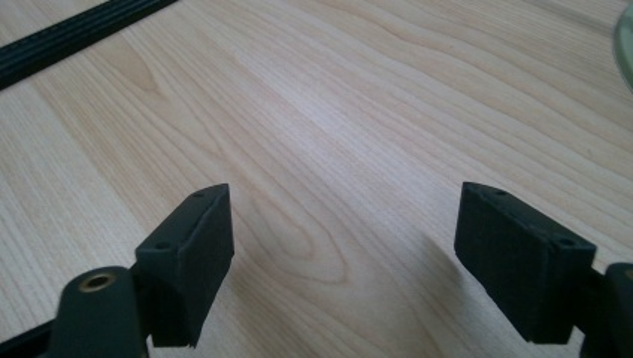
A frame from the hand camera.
Determine whether point x=520, y=99 or point x=406, y=251 is closer to the camera. Format: JSON
=> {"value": "point x=406, y=251"}
Compute the norm of the vector from point x=118, y=23 to point x=38, y=275. In mm, please. Format: JSON
=> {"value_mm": 130}
Is the distance from the camera to point x=38, y=275 greater than the distance to point x=118, y=23? Format: JSON
=> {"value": false}
How far does the camera sit from point x=267, y=182? In mm, please. Format: JSON
=> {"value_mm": 123}
Along the viewing direction, how far away is point x=523, y=72? In mm, please. Format: JSON
=> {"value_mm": 150}
